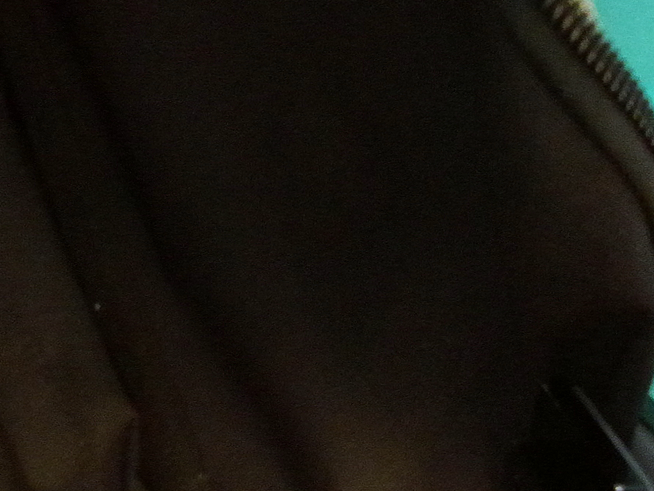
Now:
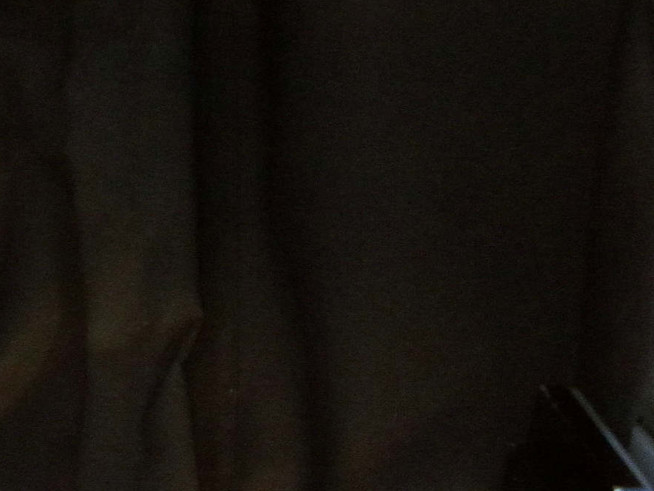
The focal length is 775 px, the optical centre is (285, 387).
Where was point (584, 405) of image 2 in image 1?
on the gripper
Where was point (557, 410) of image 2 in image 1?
on the gripper
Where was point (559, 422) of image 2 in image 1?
on the gripper
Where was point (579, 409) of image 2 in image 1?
on the gripper
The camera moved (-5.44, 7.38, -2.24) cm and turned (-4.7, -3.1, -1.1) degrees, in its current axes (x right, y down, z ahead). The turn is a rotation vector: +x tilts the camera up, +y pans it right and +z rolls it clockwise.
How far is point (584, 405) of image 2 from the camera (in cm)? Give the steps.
In image 1: it moves with the camera, so can't triangulate
Depth ~ 14.2 cm
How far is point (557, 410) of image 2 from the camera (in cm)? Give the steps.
In image 1: it moves with the camera, so can't triangulate
Depth ~ 14.5 cm
